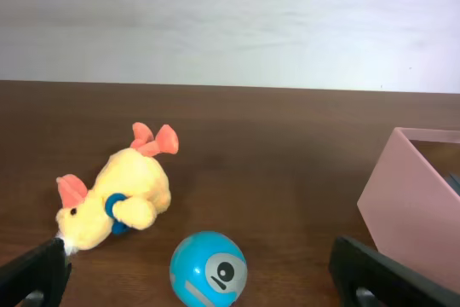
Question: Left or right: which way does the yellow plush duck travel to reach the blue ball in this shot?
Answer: Right

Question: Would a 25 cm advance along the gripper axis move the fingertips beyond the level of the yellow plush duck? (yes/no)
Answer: Yes

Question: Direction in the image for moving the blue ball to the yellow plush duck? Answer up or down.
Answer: Up

